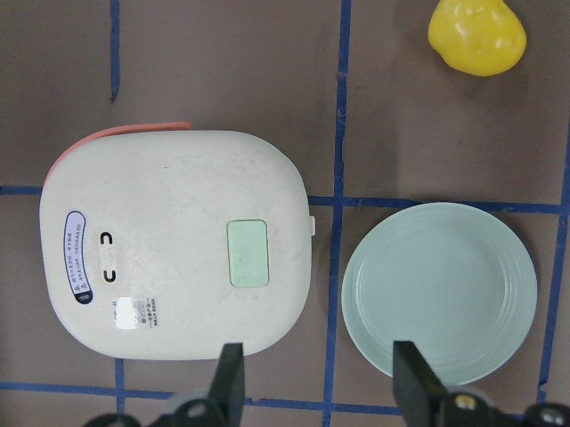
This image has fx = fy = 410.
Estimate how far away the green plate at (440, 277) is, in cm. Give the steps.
True span ≈ 19.9 cm
Edge pixels: (345, 276), (534, 307)
Span in the image = √((534 - 345)² + (307 - 276)²) = 192 px
Distance from the camera = focal length · true span / span in the image = 410 · 19.9 / 192 = 42.5 cm
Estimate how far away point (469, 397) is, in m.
0.112
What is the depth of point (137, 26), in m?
0.437
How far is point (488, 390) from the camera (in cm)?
46.1
